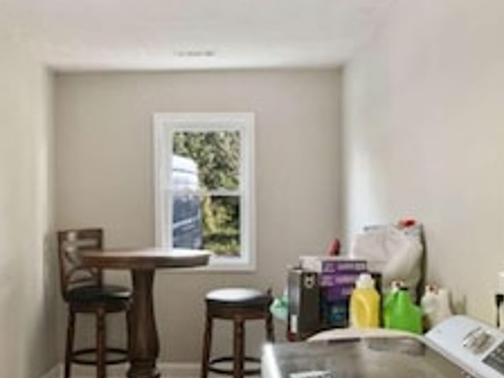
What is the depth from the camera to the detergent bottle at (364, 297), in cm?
270.2
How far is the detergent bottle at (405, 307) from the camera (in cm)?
262.1
